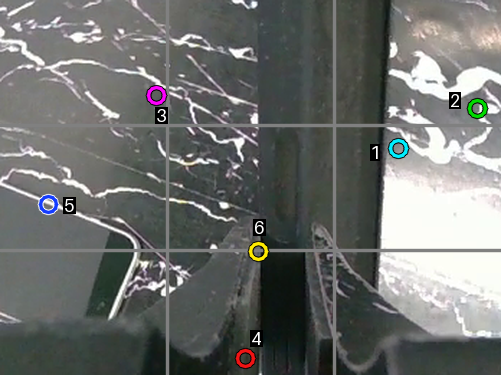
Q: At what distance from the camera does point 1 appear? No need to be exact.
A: 34 cm.
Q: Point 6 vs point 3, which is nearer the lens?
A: Point 6.
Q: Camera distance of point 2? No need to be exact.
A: 33 cm.
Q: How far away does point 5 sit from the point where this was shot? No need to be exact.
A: 35 cm.
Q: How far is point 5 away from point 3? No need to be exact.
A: 9 cm.
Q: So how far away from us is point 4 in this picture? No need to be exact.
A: 10 cm.
